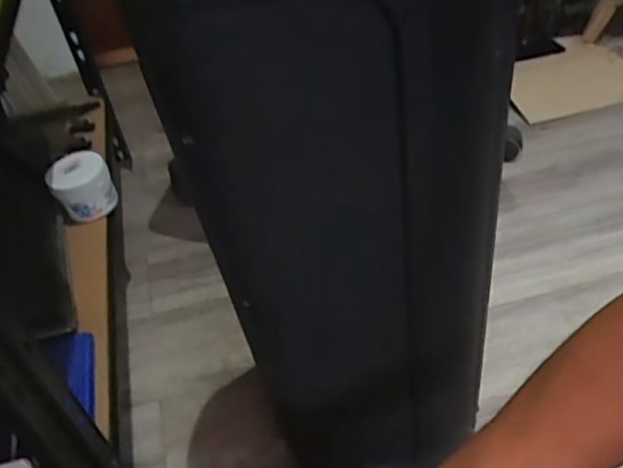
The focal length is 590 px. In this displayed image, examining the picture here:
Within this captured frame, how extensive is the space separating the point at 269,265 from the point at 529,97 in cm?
85.7

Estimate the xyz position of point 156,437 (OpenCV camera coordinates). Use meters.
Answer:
(-0.190, 0.250, 0.718)

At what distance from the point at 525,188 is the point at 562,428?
2.272ft

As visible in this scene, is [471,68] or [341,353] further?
[341,353]

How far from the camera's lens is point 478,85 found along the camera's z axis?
34.6 centimetres

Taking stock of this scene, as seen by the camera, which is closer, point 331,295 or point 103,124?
point 331,295

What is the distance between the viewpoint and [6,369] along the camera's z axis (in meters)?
0.369

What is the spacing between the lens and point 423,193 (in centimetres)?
41.2

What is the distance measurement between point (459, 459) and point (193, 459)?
1.339ft

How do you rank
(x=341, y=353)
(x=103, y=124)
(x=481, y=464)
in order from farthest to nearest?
(x=103, y=124)
(x=341, y=353)
(x=481, y=464)

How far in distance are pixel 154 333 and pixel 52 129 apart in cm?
34.6

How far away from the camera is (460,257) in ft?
1.521

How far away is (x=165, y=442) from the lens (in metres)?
0.714

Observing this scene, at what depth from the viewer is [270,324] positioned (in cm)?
47.1

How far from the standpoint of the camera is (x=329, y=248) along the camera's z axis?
44.0 centimetres

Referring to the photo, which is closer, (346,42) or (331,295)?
(346,42)

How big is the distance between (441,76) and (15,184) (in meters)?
0.624

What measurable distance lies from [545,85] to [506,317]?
22.16 inches

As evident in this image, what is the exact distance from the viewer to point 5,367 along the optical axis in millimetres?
369

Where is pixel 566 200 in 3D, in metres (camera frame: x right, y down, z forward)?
(0.425, -0.055, 0.982)

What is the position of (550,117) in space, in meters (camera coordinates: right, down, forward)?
(0.454, -0.220, 1.119)

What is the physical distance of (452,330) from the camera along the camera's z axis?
0.505 meters

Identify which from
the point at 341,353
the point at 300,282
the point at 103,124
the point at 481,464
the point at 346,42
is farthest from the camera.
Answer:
the point at 103,124
